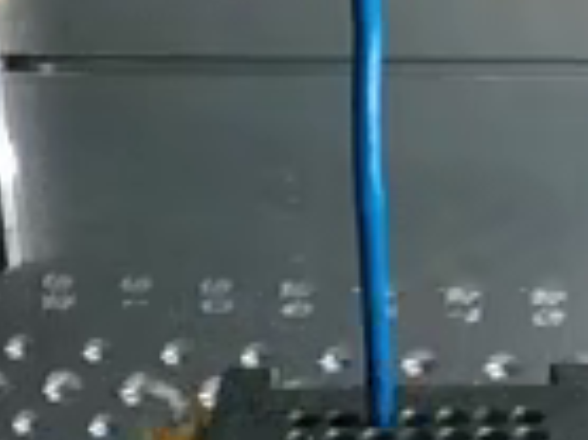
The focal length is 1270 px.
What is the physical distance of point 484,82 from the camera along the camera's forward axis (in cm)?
28.5

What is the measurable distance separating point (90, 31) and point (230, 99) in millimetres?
36

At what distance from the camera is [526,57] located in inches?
11.12

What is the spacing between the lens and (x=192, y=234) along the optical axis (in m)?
0.31

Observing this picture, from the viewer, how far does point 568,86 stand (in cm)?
28.1

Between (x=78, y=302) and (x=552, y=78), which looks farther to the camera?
(x=78, y=302)

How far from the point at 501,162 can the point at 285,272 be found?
0.06 metres

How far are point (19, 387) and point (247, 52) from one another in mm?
103

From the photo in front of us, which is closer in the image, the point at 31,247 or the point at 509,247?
the point at 509,247

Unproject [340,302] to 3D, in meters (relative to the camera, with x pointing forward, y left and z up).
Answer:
(0.302, -0.011, -0.020)

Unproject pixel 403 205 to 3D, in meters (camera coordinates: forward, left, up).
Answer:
(0.295, -0.025, 0.003)

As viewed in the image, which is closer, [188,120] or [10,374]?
[188,120]

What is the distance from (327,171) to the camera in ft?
0.97

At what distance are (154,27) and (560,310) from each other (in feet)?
0.38

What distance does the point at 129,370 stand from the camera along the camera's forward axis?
1.041 feet

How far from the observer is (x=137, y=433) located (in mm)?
320

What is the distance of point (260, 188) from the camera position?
0.988 ft
